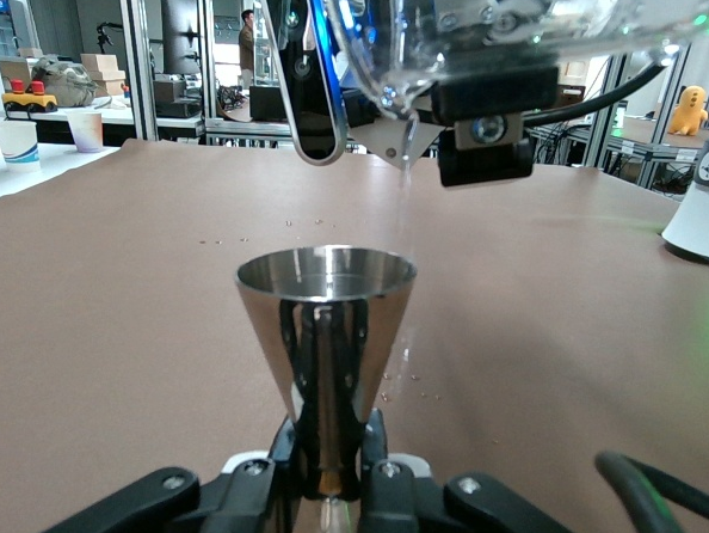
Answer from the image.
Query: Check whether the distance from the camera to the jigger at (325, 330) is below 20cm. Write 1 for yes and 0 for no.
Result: 1
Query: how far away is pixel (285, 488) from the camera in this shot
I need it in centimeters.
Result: approximately 12.5cm
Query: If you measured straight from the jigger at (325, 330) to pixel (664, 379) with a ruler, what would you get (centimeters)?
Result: approximately 35.5cm
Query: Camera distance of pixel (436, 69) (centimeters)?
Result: approximately 17.1cm
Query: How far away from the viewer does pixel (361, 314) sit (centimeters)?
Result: approximately 10.7cm
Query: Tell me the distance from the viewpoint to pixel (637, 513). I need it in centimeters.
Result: approximately 21.6cm
